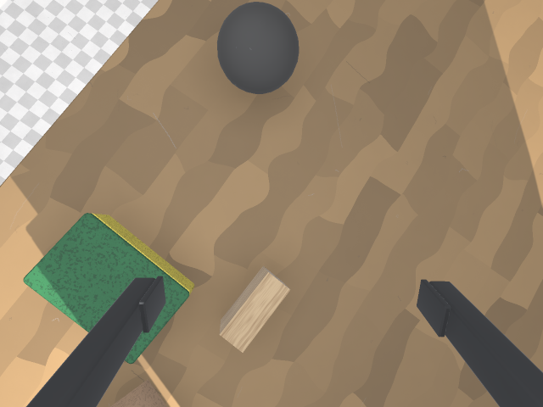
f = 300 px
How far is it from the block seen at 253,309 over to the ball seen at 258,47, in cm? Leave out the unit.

18.9

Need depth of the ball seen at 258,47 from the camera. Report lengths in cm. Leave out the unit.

20.9

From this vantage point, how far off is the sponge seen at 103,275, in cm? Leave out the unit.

20.6

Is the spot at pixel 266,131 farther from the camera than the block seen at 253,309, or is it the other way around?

spot at pixel 266,131

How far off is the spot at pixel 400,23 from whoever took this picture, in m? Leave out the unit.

0.297

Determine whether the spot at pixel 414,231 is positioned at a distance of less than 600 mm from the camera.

yep

